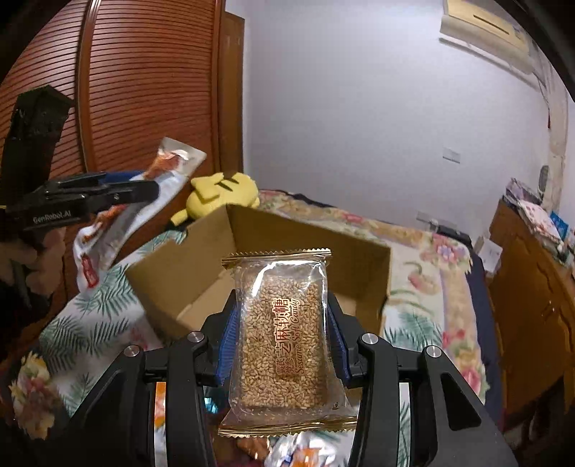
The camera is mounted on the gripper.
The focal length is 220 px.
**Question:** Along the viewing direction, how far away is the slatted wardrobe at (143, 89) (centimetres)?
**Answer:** 60.6 cm

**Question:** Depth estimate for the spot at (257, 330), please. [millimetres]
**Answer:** 99 mm

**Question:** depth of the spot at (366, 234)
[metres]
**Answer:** 1.073 m

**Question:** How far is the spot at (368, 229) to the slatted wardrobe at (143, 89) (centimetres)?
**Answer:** 124.8 cm

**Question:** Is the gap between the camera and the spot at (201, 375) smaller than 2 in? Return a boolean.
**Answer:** False

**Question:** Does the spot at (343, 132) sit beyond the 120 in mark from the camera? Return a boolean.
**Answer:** False

